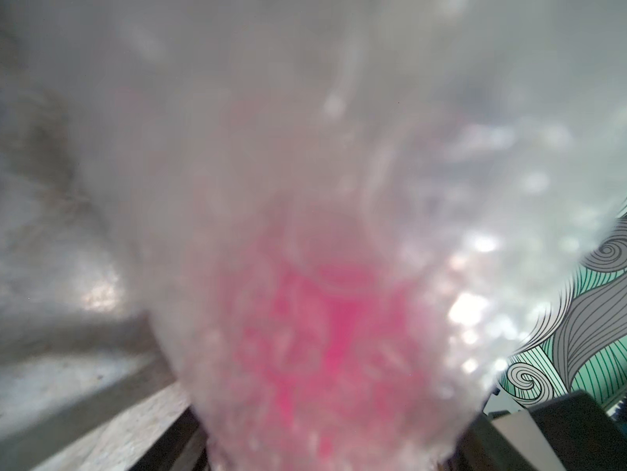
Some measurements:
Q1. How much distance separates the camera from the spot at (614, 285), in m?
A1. 0.510 metres

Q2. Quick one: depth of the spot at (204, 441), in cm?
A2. 7.1 centimetres

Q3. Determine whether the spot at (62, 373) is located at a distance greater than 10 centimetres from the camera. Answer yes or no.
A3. no

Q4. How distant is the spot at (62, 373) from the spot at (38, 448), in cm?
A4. 2.1 centimetres

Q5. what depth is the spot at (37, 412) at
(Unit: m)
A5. 0.064 metres

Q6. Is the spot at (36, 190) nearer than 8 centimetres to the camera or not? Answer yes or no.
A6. yes

